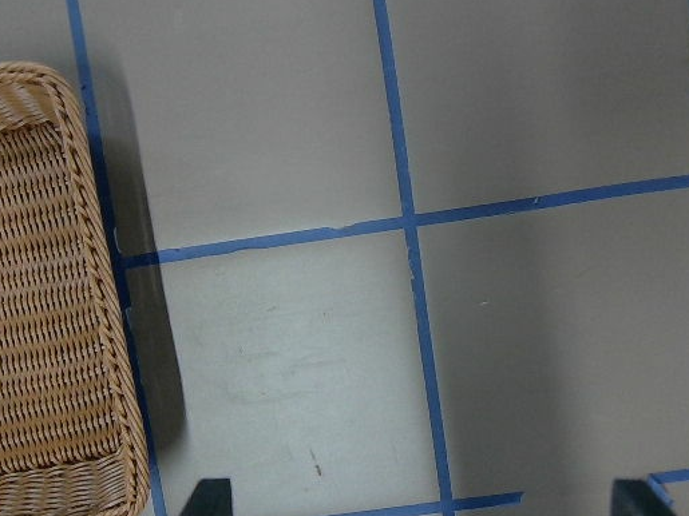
Query: camera to the point at 406,508 distance pls
No need to be exact. Don't use digits.
Result: Fifty-one centimetres.
Query: What's the depth to the point at 458,79? No need to be exact. Don't use digits.
Result: Forty-eight centimetres.
Query: Tell me how far into the scene the point at 60,297 sits, measured from the camera. No need to be exact. Don't use digits.
Result: Fifty centimetres.
Query: Can you tell how far the point at 327,110 is from the camera? No need to be exact. Don't use digits.
Result: Forty-nine centimetres.
